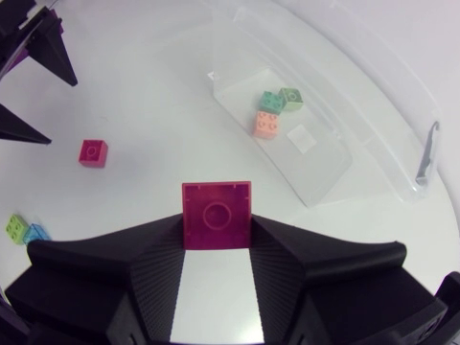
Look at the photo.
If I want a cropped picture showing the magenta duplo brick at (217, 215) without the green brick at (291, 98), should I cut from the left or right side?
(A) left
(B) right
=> (B) right
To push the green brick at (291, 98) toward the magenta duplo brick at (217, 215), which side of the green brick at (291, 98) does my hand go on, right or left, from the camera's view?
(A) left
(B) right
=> (B) right
